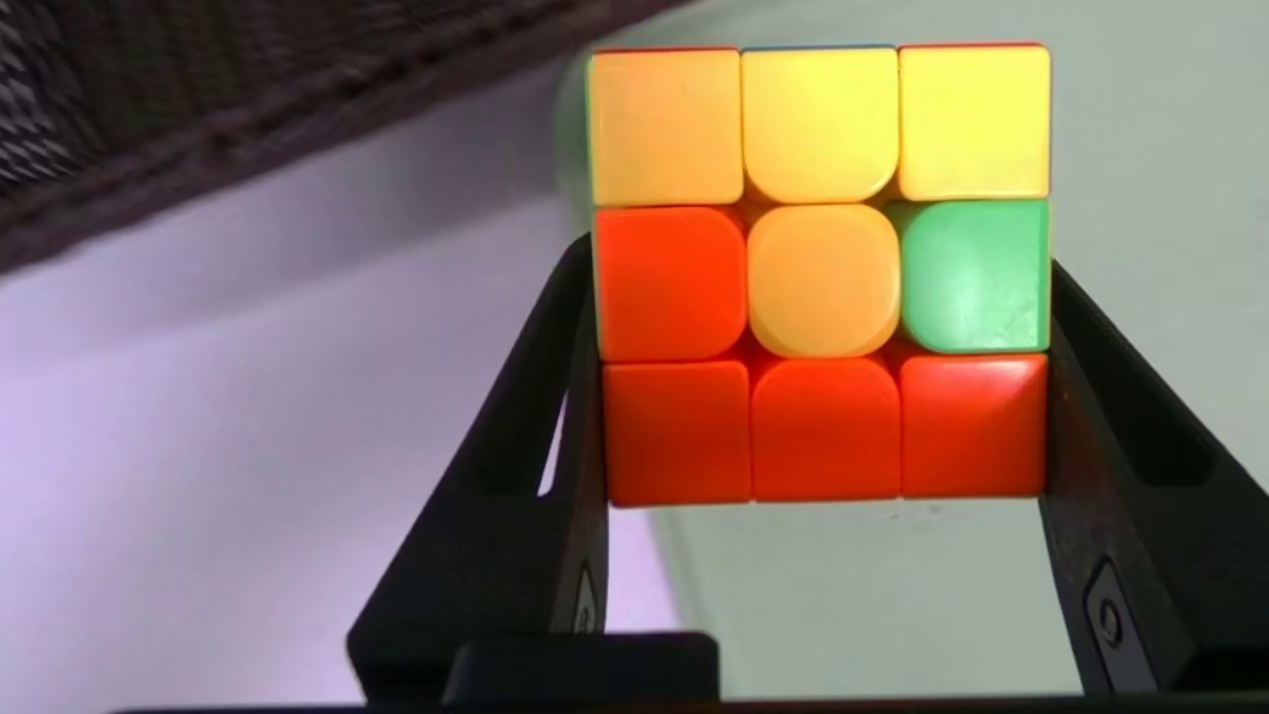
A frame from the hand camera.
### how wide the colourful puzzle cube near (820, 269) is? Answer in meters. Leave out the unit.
0.062

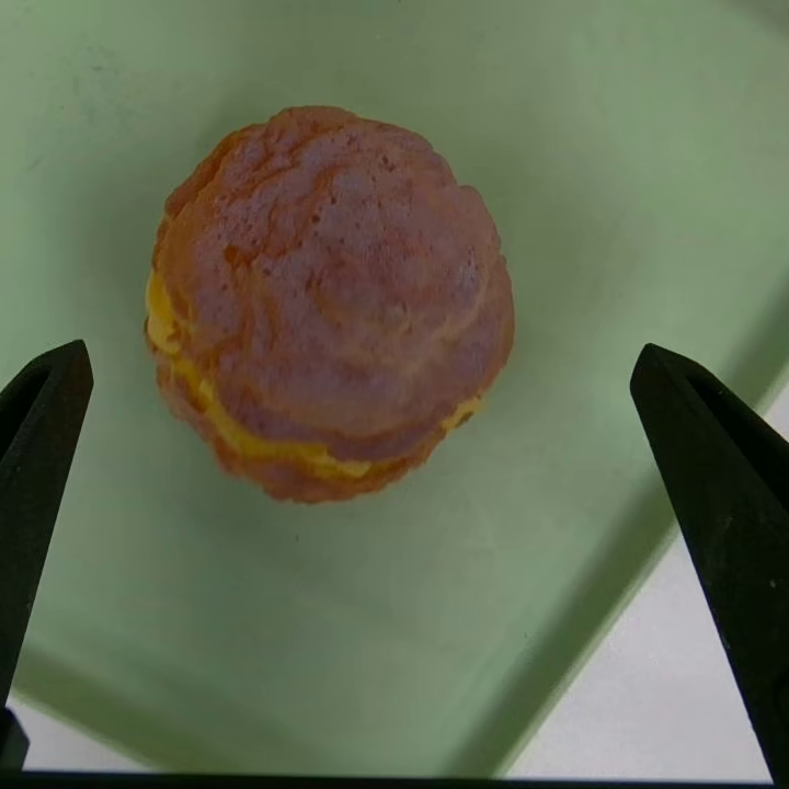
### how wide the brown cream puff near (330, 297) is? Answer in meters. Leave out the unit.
0.067

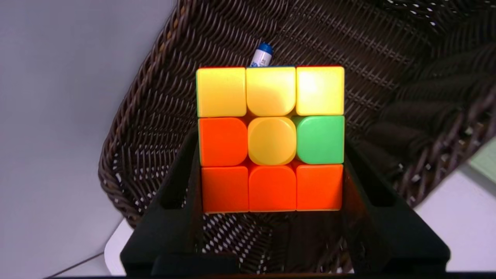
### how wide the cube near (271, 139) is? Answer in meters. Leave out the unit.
0.021

